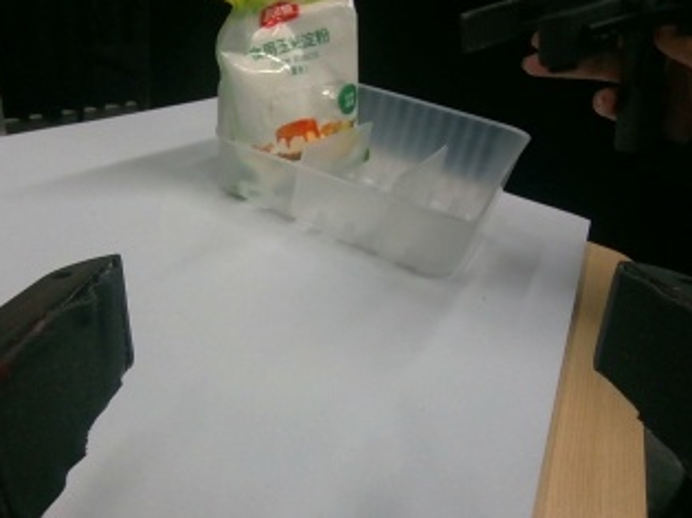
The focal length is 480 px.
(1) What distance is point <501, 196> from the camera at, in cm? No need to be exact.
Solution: 53
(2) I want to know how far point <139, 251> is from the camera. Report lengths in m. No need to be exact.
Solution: 0.31
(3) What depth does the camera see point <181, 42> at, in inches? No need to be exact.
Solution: 53
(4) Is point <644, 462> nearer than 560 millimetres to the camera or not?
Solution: yes
